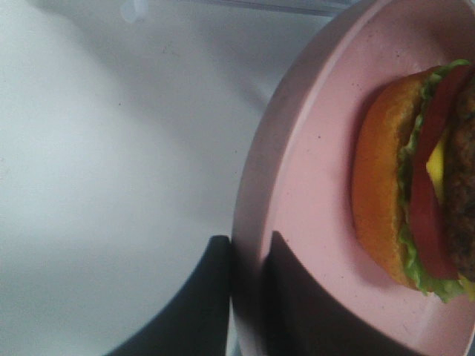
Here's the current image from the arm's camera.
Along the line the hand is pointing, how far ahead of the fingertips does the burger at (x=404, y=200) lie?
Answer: 28 mm forward.
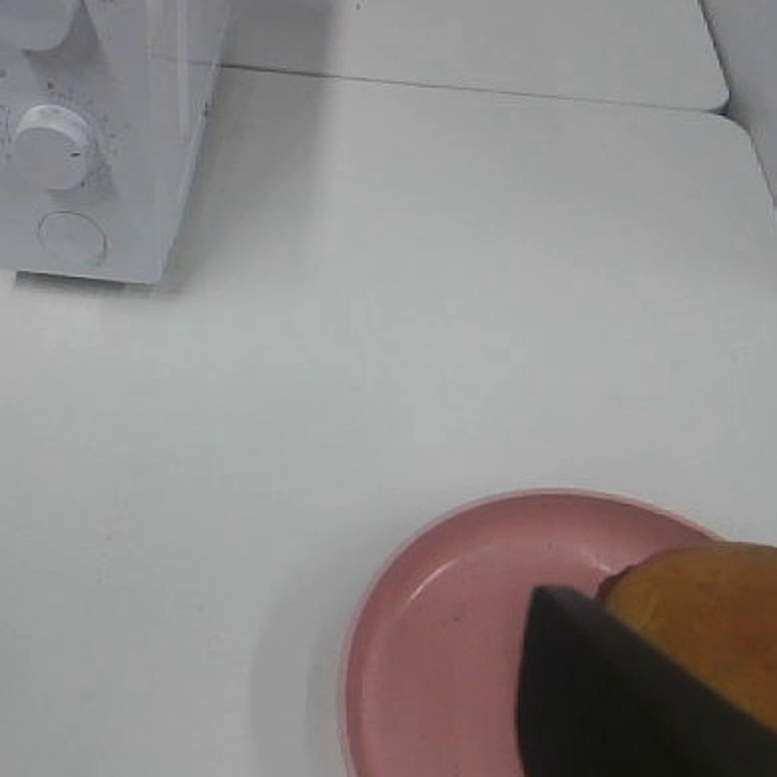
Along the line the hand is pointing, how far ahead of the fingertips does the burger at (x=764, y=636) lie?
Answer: 176 mm forward.
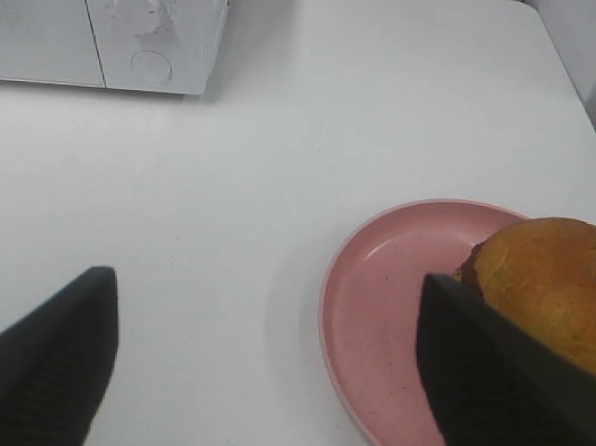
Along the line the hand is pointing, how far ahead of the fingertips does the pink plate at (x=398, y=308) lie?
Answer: 222 mm forward.
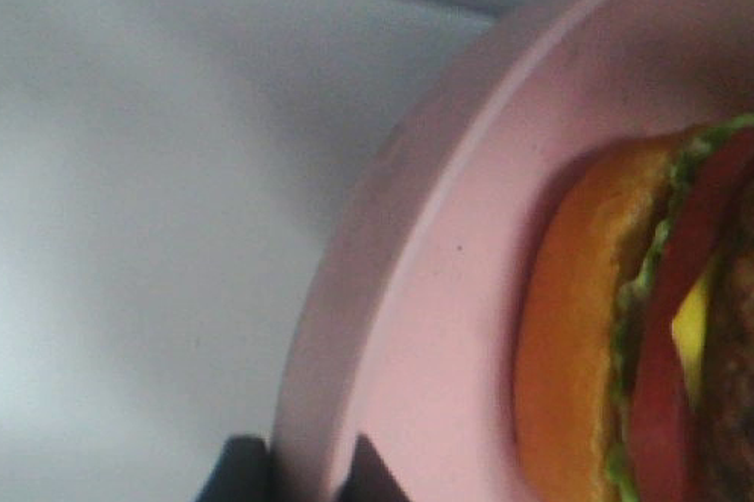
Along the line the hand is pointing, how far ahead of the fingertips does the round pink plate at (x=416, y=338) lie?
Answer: 27 mm forward.
